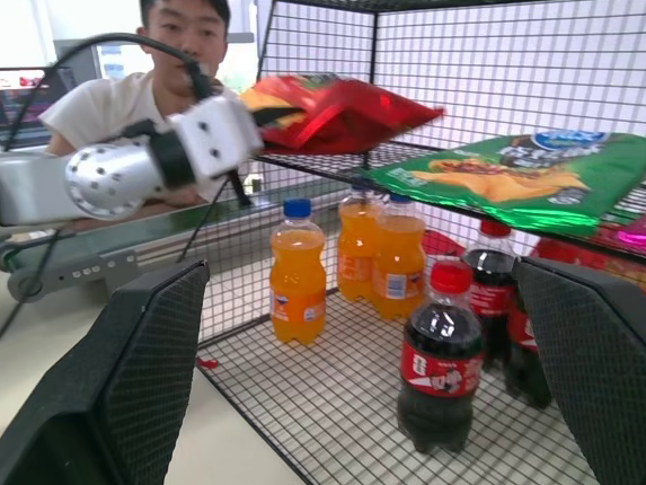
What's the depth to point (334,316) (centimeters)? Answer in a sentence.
From where the picture was taken, point (334,316) is about 54.1 centimeters away.
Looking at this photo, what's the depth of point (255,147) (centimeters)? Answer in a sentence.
The distance between the lens and point (255,147) is 32.4 centimeters.
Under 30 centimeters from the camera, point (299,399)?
No
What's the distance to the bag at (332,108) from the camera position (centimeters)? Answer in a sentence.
From where the picture was taken, the bag at (332,108) is about 36.7 centimeters away.
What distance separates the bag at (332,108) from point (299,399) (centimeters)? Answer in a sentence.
A straight line from the bag at (332,108) to point (299,399) would be 26.1 centimeters long.
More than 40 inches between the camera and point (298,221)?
No
